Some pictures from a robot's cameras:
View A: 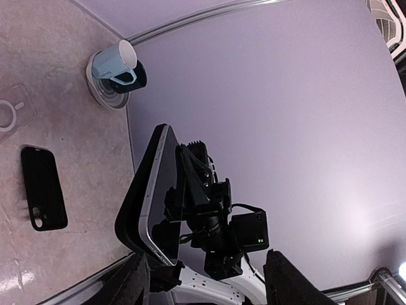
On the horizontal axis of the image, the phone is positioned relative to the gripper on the left.
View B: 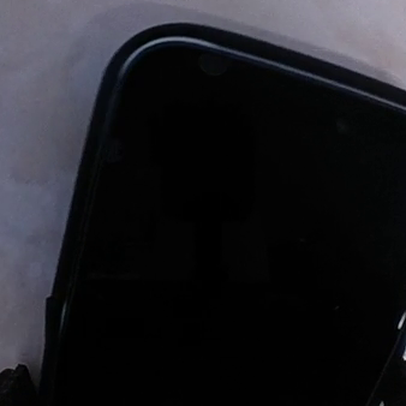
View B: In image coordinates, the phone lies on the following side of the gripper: right.
